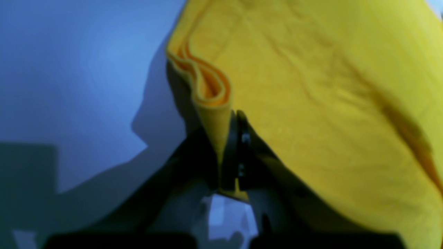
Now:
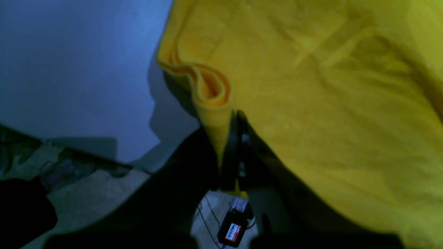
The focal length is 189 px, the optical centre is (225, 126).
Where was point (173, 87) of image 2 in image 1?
moved
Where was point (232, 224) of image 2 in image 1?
out of view
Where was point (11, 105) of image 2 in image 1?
out of view
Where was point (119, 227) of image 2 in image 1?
on the gripper
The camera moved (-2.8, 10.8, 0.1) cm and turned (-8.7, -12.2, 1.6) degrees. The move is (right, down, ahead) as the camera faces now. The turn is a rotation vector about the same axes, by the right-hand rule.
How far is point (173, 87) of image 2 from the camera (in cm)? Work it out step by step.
In image 1: it moved, so can't triangulate
Depth ≈ 12.2 cm
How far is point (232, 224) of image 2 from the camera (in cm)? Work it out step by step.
In image 1: out of view, so can't triangulate
Depth ≈ 78.5 cm
